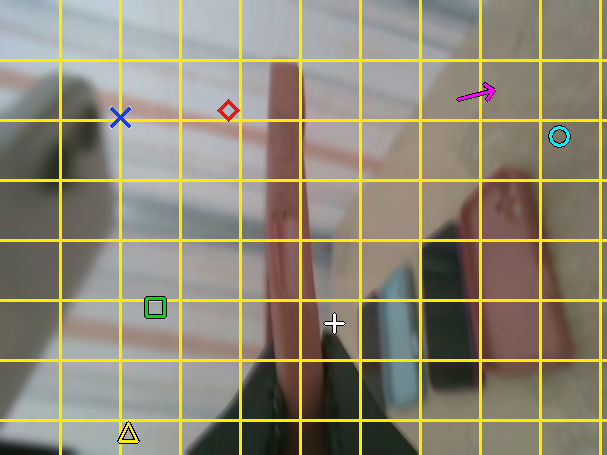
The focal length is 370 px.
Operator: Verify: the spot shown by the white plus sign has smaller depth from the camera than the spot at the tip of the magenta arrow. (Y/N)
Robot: N
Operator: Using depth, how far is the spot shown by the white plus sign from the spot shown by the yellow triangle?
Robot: ~40.0 cm
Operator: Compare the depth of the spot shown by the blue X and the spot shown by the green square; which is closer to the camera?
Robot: The spot shown by the blue X
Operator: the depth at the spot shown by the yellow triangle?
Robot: ~63.1 cm
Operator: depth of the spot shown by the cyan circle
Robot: ~26.0 cm
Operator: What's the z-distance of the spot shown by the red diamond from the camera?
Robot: ~55.6 cm
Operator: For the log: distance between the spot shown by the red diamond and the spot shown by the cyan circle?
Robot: ~42.9 cm
